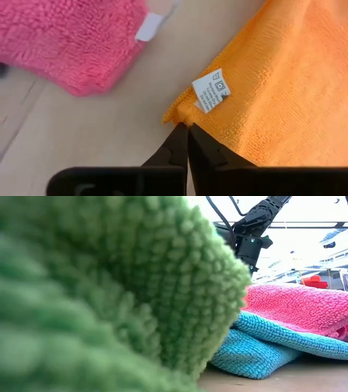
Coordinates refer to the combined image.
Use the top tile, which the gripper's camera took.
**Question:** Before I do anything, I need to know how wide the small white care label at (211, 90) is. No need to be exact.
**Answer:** 0.02 m

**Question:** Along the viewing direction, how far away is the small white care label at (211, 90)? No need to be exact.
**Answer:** 0.11 m

